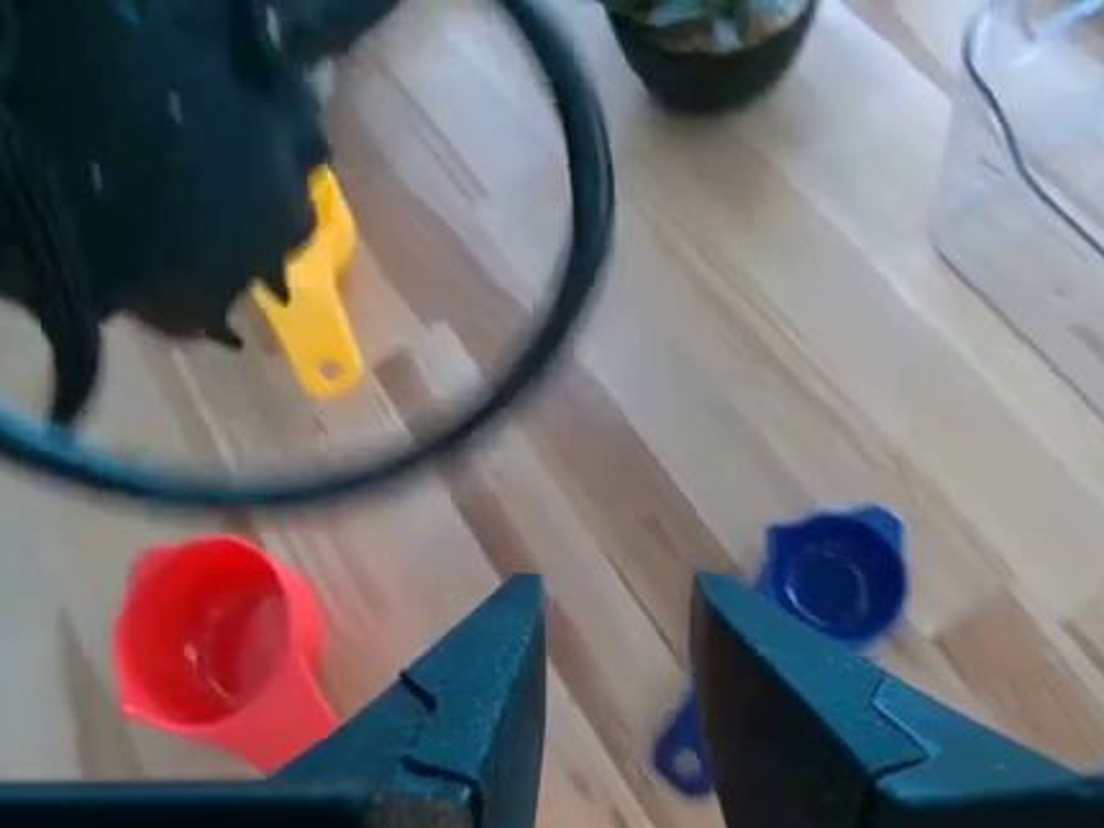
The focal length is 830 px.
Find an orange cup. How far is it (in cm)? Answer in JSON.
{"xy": [216, 642], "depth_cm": 38.0}
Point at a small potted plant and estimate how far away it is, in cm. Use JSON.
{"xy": [713, 49], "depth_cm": 36.6}
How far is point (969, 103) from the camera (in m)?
0.403
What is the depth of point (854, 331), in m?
0.377
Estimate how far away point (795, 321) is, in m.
0.384
